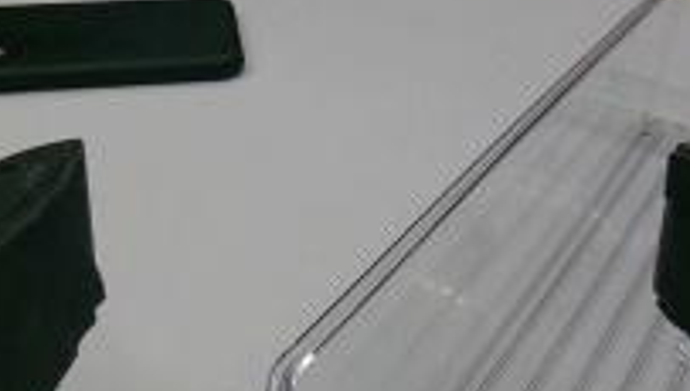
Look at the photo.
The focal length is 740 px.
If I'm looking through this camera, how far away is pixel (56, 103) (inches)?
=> Roughly 12.0 inches from the viewpoint.
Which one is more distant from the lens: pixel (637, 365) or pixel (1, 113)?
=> Pixel (1, 113) is further away.
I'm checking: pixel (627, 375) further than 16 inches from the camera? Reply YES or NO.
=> NO
